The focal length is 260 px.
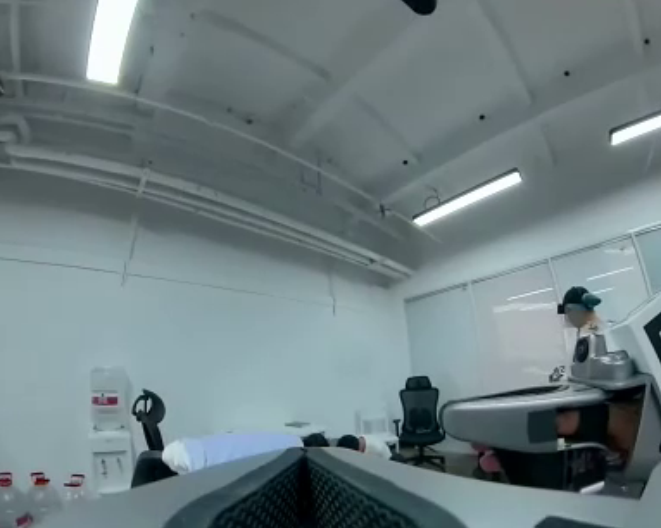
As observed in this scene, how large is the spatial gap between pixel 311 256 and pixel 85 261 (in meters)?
2.470

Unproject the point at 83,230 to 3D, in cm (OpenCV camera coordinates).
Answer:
(-200.2, -38.8, 164.3)

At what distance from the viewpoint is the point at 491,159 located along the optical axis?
3028 mm

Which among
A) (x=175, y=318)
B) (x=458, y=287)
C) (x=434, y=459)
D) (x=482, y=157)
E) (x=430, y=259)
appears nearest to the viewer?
(x=175, y=318)

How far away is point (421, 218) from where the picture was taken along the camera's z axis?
9.450 ft

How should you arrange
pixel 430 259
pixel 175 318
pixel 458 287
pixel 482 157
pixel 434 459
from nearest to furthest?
pixel 175 318, pixel 434 459, pixel 482 157, pixel 458 287, pixel 430 259

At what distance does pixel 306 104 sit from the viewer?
245.4 cm

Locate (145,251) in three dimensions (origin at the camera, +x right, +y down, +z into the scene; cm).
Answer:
(-159.2, -17.6, 197.3)

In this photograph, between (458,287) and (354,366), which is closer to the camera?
(354,366)

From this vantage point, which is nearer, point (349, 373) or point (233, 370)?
point (233, 370)

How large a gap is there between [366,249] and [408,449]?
8.348ft

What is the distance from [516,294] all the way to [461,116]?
6.995ft

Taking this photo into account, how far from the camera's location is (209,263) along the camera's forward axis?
2368 millimetres

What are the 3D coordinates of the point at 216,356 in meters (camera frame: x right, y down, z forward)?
(-1.001, 0.791, 2.042)

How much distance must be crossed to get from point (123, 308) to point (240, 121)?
2.090 meters

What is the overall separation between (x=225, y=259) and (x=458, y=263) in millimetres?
3074

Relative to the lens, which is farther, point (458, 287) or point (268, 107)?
point (458, 287)

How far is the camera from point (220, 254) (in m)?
2.486

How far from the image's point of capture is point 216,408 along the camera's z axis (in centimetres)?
184.7

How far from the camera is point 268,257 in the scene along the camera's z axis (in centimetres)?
289.5

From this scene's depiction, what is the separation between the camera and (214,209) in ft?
7.025

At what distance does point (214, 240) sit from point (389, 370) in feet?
9.562

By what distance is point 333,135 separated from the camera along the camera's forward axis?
9.425 feet
